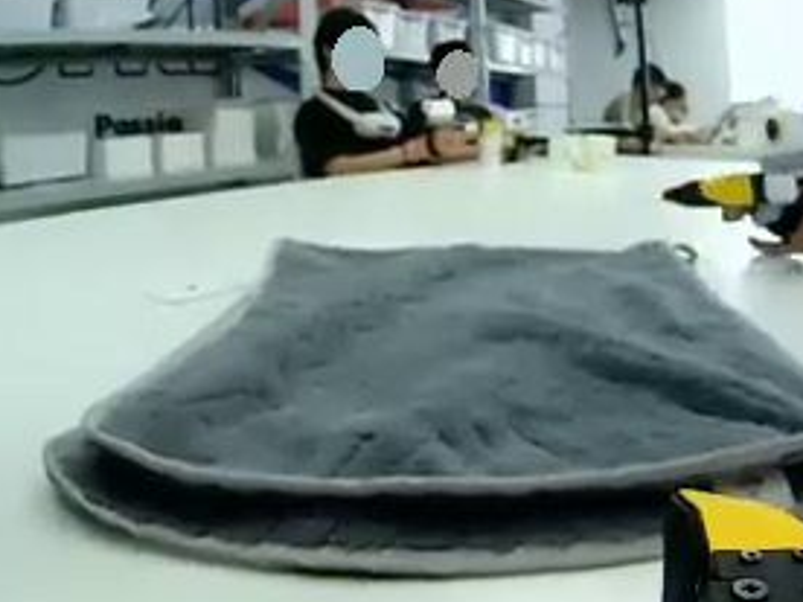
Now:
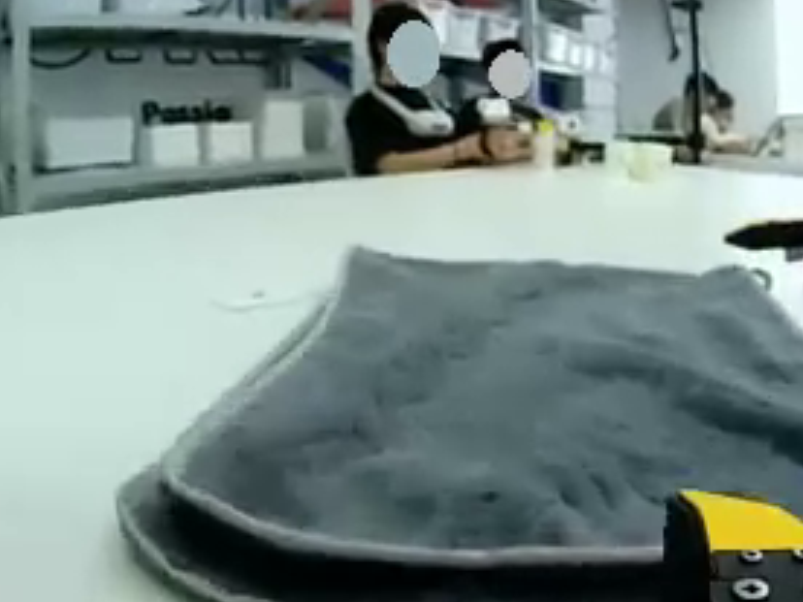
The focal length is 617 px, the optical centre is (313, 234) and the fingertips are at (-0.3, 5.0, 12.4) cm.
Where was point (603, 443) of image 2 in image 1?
[494, 397]
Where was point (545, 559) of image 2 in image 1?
[417, 488]
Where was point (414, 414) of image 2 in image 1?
[314, 376]
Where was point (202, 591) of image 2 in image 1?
[113, 522]
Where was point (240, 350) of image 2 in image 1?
[170, 334]
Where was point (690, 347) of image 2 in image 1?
[598, 314]
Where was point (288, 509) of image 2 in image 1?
[190, 452]
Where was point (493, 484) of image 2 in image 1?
[373, 427]
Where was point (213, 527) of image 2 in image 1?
[126, 468]
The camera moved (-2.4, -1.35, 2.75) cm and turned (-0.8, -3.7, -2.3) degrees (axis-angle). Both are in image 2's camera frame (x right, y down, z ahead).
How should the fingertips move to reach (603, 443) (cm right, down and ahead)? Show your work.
Match in image 1: (494, 397)
Lens distortion: too large to triangulate
Estimated depth ≈ 19.5 cm
Right of the camera ≈ 10.4 cm
Down from the camera ≈ 7.5 cm
Offset = (right, down, depth) - fingertips = (10.4, 7.5, 19.5) - (-0.3, 5.0, 12.4) = (10.7, 2.5, 7.1) cm
Between the fingers? no
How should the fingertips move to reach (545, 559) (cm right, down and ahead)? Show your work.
Match in image 1: (417, 488)
Lens distortion: too large to triangulate
Estimated depth ≈ 13.9 cm
Right of the camera ≈ 6.2 cm
Down from the camera ≈ 8.6 cm
Offset = (right, down, depth) - fingertips = (6.2, 8.6, 13.9) - (-0.3, 5.0, 12.4) = (6.5, 3.6, 1.5) cm
Between the fingers? no
